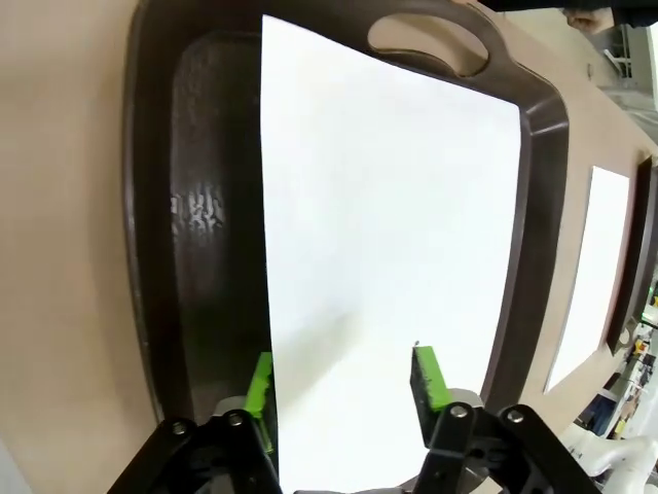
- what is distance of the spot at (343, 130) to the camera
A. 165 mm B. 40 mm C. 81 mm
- A.
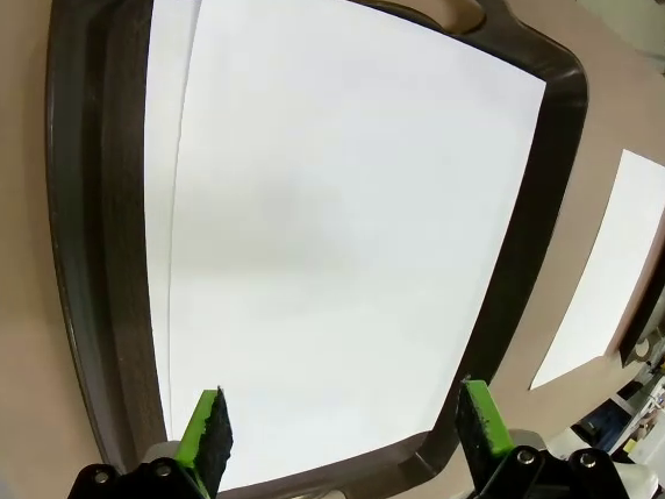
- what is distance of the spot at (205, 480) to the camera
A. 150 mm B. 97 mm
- B.
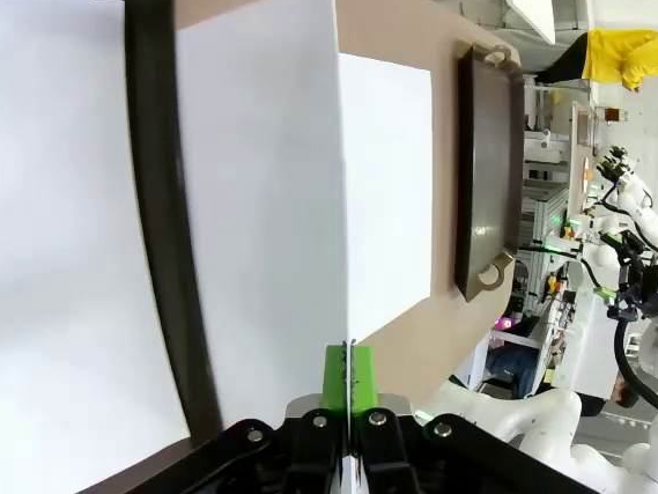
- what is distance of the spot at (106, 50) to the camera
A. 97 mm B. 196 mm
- B.
